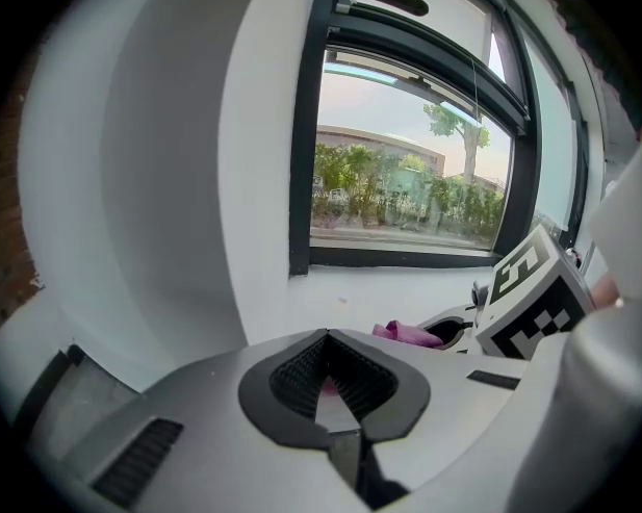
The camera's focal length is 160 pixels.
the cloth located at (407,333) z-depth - 0.137 meters
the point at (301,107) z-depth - 0.216 meters
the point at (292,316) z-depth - 0.256 meters
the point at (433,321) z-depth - 0.165 meters
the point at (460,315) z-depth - 0.135 meters
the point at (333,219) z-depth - 0.459 meters
